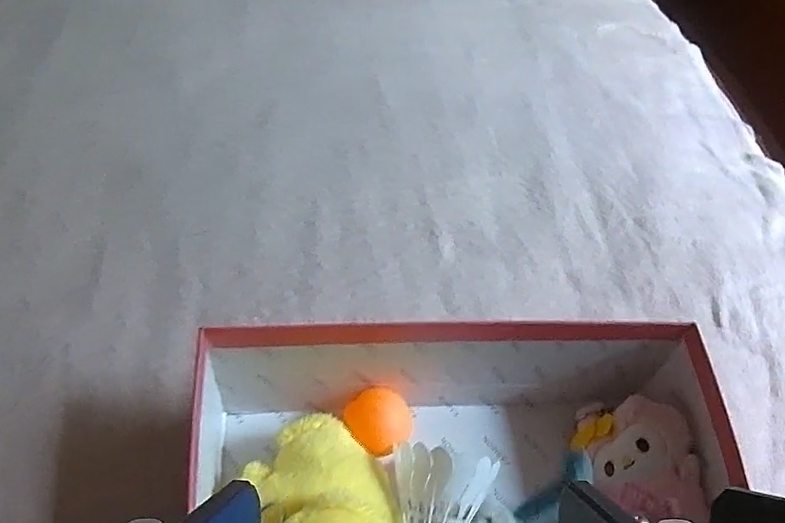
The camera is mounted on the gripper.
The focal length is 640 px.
Which way, left or right in the image, would the shuttlecock be shoved if the pink plush were pushed straight into it?
Left
If you stuck a marker halfway between the shuttlecock and the pink plush, which side of the marker would the pink plush be on, right or left?
Right
